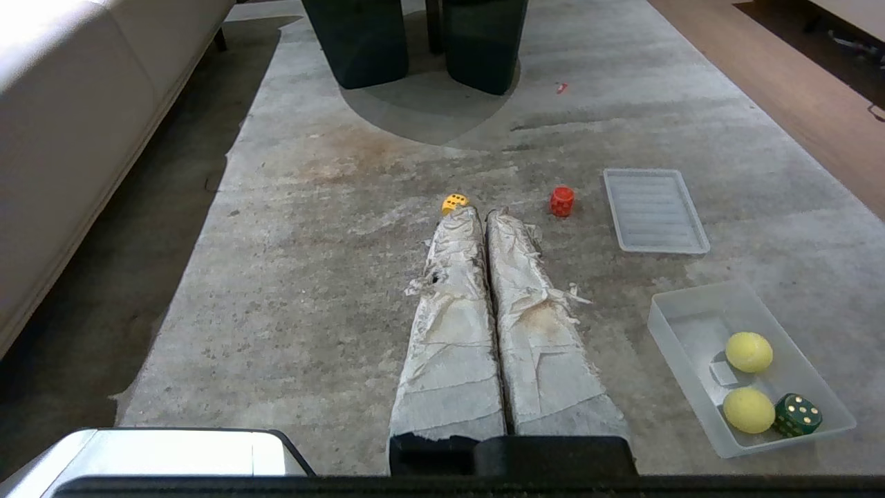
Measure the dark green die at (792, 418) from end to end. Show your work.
Actual span ≈ 6.3 cm
Endpoints: (780, 433), (809, 401)
Apparent span = √((809 − 780)² + (433 − 401)²) = 43 px
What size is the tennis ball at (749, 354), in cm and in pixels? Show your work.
Actual span ≈ 6.5 cm
Endpoints: (749, 332), (749, 372)
Apparent span = 372 − 332 = 40 px
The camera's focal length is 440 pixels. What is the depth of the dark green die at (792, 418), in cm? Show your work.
Distance from the camera = focal length × actual span / apparent span = 440 × 6.3 / 43 = 64.5 cm
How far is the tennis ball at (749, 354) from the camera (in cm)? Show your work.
Distance from the camera = focal length × actual span / apparent span = 440 × 6.5 / 40 = 71.5 cm
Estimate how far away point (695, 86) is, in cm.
135.9
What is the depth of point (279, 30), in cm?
184.3
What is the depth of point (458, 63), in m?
1.397
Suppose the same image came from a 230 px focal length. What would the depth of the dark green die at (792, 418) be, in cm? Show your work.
Distance from the camera = focal length × actual span / apparent span = 230 × 6.3 / 43 = 33.7 cm
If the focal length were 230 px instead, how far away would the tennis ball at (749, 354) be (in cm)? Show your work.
Distance from the camera = focal length × actual span / apparent span = 230 × 6.5 / 40 = 37.4 cm
